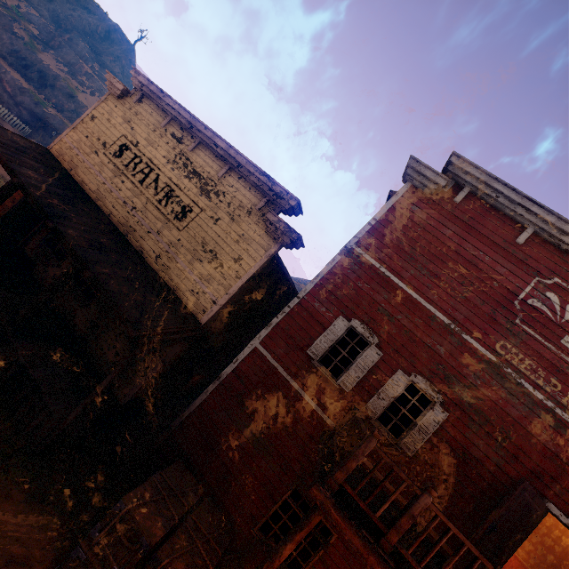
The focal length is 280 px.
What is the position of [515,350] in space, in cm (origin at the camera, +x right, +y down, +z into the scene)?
(570, 164, 702)

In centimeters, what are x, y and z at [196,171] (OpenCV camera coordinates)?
(-303, -393, 985)

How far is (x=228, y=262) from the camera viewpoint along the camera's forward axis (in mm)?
8781

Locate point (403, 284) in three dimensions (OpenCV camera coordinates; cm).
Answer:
(327, 1, 784)

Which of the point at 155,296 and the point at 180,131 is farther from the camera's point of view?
the point at 180,131

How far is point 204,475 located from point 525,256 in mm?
10259

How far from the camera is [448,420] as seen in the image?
6.89 m

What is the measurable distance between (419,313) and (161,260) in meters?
7.92

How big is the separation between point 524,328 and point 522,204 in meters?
3.28

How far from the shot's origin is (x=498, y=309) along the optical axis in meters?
7.30

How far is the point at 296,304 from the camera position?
8227 millimetres

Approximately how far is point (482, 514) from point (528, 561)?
4789 millimetres

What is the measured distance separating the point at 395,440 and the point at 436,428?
1038 mm

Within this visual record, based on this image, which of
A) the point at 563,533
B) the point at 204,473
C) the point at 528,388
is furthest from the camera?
the point at 563,533

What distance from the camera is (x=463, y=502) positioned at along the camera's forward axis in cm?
646

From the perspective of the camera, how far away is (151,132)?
10.6 metres

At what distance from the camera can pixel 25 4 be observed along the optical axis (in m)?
37.7

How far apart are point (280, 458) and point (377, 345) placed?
3853 mm

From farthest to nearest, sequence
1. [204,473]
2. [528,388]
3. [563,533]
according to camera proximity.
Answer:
[563,533], [204,473], [528,388]

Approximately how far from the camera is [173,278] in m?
8.97

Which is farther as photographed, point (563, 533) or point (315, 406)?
point (563, 533)

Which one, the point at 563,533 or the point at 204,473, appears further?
the point at 563,533

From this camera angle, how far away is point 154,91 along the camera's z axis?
35.1 ft
